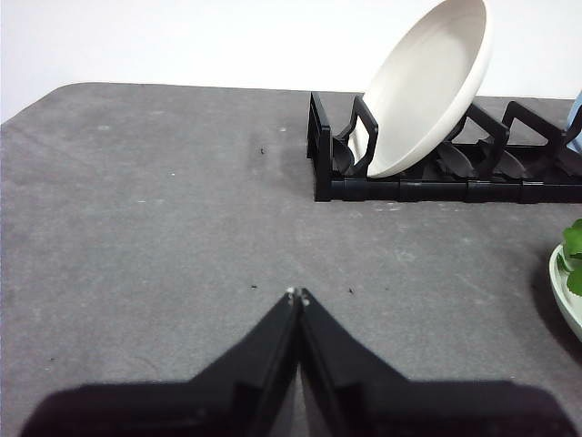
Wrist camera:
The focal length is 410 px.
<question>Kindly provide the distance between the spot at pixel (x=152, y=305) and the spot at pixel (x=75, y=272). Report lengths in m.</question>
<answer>Around 0.072 metres</answer>
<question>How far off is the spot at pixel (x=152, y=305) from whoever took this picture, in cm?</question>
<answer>Around 29.2 centimetres</answer>
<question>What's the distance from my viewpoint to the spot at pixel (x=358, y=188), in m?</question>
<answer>Around 0.427 metres</answer>
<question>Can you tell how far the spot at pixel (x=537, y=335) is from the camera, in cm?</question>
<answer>Around 29.3 centimetres</answer>
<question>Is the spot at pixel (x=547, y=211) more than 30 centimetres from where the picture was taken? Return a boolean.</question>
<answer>True</answer>
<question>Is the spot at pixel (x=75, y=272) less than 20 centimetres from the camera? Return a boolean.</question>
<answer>False</answer>
